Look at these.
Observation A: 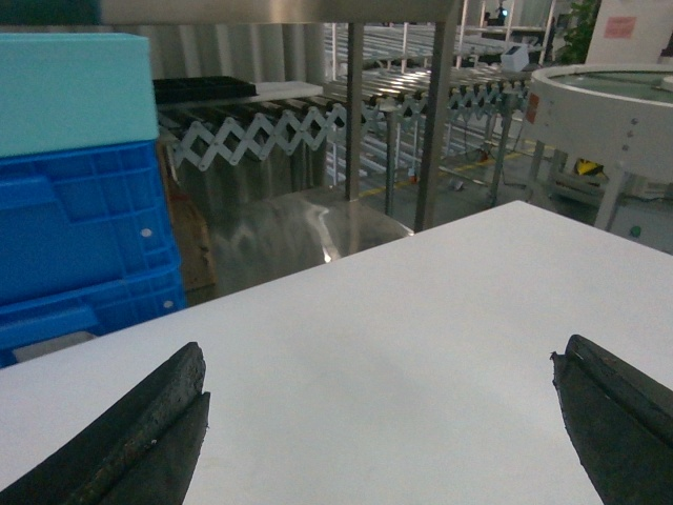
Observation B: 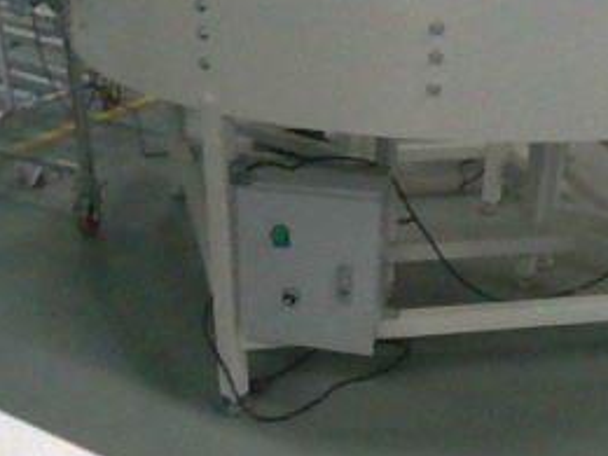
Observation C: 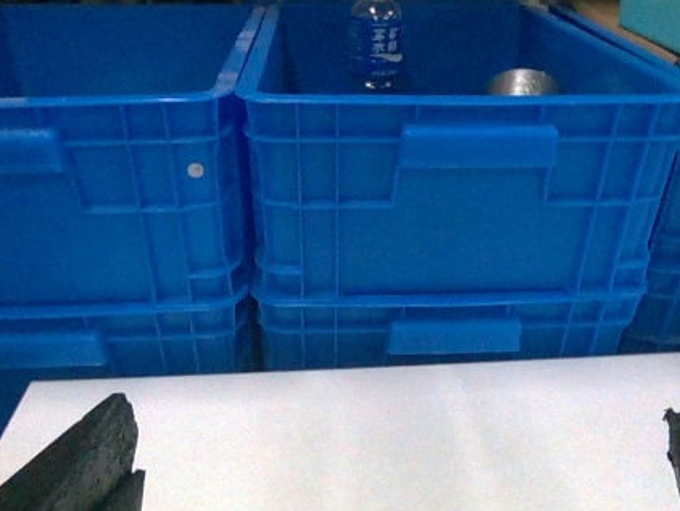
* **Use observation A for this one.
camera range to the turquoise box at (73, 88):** 42 centimeters
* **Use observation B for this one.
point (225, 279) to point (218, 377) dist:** 23 centimeters
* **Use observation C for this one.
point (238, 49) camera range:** 54 centimeters
